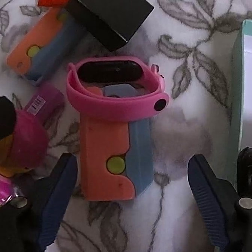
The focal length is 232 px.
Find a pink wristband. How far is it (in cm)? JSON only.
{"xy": [115, 87], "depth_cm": 14.0}
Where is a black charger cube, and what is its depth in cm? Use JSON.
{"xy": [107, 8], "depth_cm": 14.5}
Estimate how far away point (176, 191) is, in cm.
13.0
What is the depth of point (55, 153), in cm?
14.9
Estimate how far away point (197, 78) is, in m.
0.156
